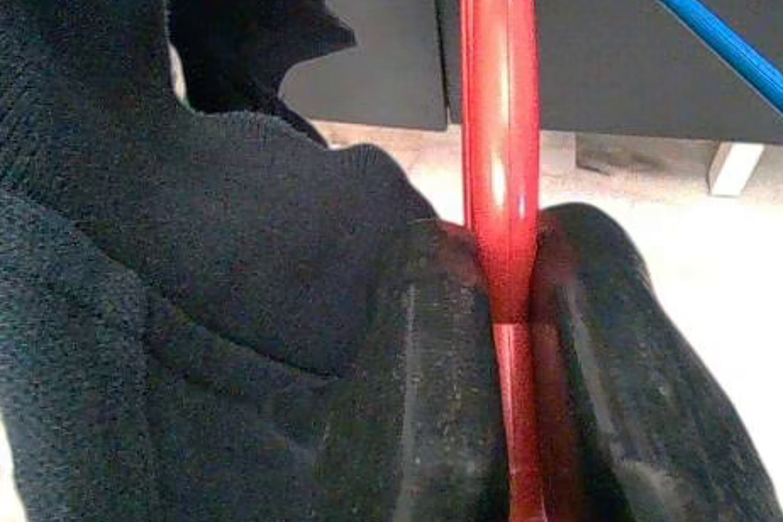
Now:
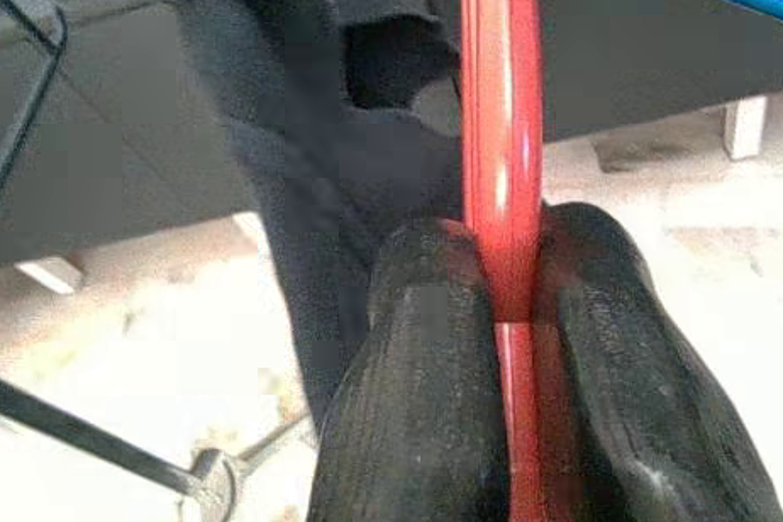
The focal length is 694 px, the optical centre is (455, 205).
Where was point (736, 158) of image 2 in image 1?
[716, 193]
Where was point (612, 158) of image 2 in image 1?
[589, 155]
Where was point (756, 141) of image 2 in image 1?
[742, 182]
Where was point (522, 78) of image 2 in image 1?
moved
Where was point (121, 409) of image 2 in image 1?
hidden
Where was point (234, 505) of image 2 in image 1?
hidden
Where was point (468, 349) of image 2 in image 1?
on the gripper
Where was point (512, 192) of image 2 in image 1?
moved
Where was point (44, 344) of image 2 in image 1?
out of view
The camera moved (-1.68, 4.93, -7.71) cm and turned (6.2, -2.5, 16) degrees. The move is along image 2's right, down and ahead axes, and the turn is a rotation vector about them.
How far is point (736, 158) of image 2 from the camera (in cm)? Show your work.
Match in image 1: (716, 193)
Lens distortion: small
Corrected for the turn = (716, 193) rotated by (-6.2, 2.5, -16) degrees = (747, 191)
Disparity in y = 191 - 158 = 33 px
Pixels from centre = 191 - 205 = -14 px
Depth = (focal length · move down - pixels from centre · move ahead) / disparity = (694 · 4.93 - (-14) · (-7.71)) / 33 = (3421.42 - 107.94) / 33 = 3313.48 / 33 = 100.4 cm
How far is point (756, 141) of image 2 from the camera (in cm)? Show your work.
Match in image 1: (742, 182)
Lens distortion: small
Corrected for the turn = (742, 182) rotated by (-6.2, 2.5, -16) degrees = (769, 173)
Disparity in y = 173 - 141 = 32 px
Pixels from centre = 173 - 205 = -32 px
Depth = (focal length · move down - pixels from centre · move ahead) / disparity = (694 · 4.93 - (-32) · (-7.71)) / 32 = (3421.42 - 246.72) / 32 = 3174.7 / 32 = 99.2 cm
